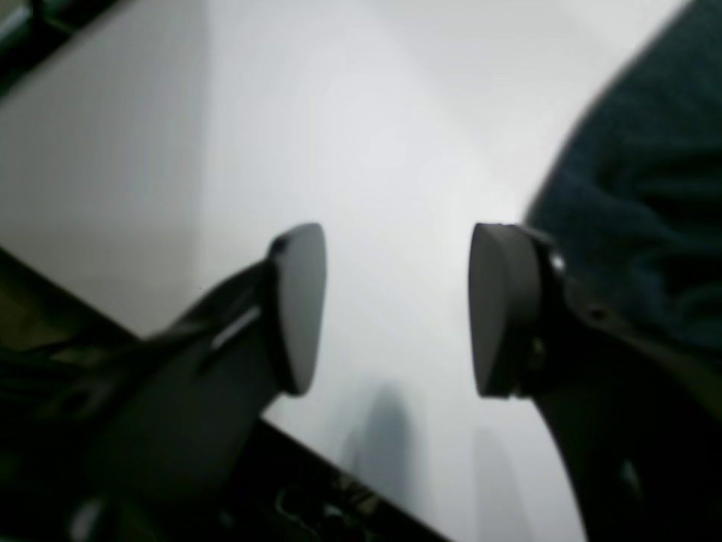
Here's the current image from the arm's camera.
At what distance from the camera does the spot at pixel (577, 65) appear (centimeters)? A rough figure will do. 21
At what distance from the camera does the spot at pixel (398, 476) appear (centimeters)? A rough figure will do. 14
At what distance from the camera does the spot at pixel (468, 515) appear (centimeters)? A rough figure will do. 13
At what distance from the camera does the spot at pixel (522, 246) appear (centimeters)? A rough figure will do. 9
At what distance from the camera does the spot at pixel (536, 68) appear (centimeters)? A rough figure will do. 21
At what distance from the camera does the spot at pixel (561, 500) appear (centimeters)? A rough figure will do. 13
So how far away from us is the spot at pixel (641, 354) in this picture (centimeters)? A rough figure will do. 6
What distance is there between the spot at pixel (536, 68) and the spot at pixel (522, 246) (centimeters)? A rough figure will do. 17
